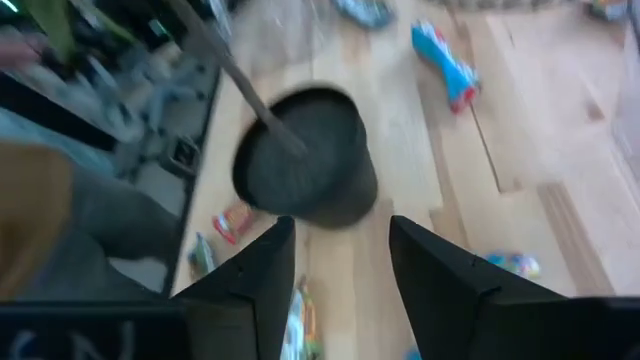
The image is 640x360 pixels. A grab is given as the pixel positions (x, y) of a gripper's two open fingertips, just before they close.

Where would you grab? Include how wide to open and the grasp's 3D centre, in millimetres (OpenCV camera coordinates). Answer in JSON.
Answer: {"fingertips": [[425, 77], [463, 56]], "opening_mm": 42, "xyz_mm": [132, -116, 341]}

